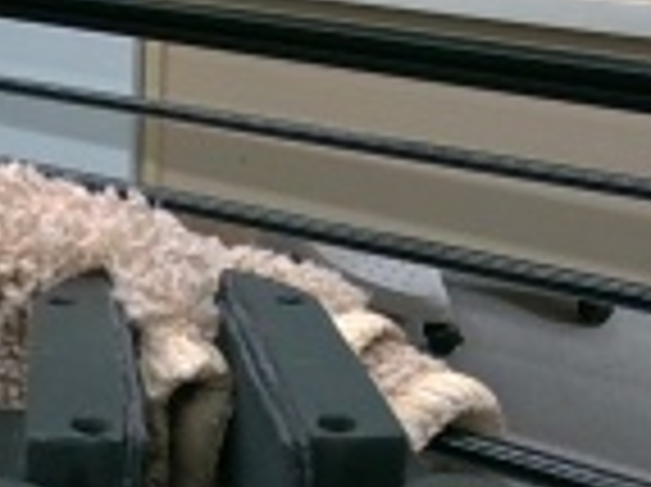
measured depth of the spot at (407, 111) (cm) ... 142
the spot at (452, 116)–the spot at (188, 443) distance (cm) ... 133
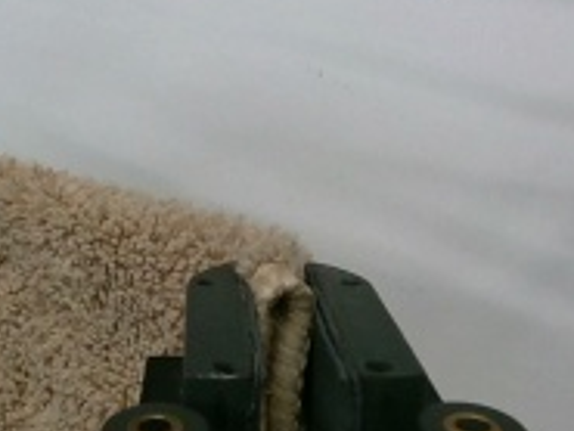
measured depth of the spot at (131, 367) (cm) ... 13
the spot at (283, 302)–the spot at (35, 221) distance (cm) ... 7
